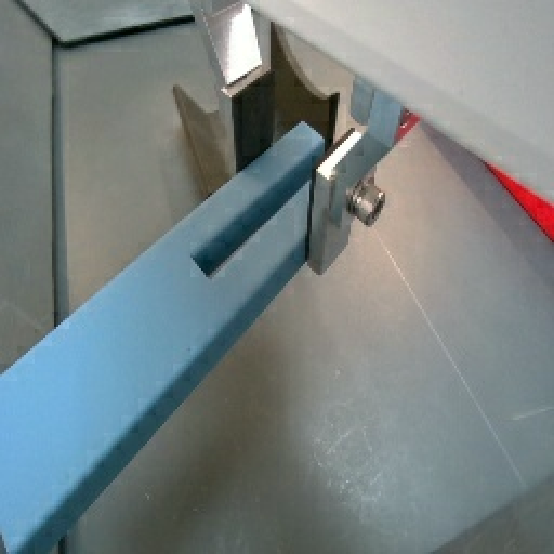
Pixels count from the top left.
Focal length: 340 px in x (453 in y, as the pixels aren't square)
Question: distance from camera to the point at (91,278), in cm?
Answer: 26.1 centimeters.

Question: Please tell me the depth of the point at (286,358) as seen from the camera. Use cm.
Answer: 23.1 centimeters.

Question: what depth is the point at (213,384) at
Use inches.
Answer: 8.8 inches.

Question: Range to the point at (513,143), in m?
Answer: 0.058 meters.

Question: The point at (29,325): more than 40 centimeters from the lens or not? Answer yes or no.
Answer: No.

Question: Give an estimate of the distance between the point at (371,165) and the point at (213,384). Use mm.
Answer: 149 millimeters.

